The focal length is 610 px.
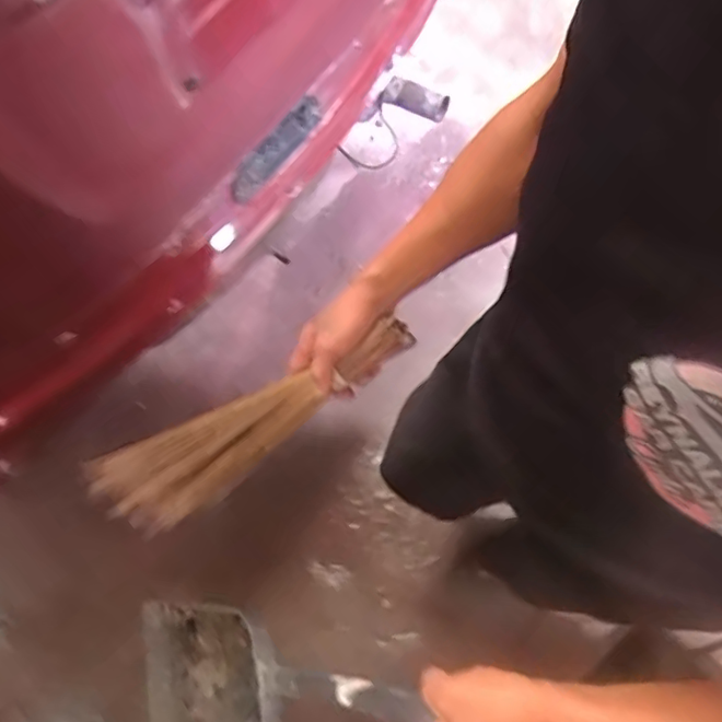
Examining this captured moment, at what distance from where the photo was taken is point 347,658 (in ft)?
4.074

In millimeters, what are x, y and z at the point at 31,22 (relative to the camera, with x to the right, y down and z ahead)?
(-303, -311, 561)

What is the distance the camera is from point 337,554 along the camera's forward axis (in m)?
1.347

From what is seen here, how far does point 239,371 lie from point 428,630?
763 mm

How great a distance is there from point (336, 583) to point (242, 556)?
1.011 ft

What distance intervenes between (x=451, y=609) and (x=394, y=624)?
0.132 m

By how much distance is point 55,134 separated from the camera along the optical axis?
0.658m

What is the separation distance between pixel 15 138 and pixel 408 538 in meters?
1.059

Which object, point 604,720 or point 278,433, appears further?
point 278,433

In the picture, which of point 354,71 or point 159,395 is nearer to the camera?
point 354,71

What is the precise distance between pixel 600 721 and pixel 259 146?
2.594 feet

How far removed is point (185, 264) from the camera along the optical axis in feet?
2.898

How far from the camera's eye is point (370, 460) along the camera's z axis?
148.7cm

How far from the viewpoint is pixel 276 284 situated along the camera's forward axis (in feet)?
5.252

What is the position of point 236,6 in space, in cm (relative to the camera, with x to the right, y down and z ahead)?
(-14.9, -42.7, 73.6)

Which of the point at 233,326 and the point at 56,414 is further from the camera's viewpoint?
the point at 233,326

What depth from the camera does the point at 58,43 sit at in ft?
1.971

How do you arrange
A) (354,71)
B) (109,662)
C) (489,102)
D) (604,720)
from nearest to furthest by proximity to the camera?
(604,720) < (354,71) < (109,662) < (489,102)

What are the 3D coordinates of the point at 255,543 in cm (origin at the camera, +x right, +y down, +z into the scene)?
(-26.3, 45.4, 152.1)

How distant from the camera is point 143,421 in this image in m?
1.473

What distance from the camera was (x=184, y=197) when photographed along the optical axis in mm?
817

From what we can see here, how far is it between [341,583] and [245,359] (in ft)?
1.993

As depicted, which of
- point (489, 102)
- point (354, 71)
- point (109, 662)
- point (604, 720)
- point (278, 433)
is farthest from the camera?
point (489, 102)
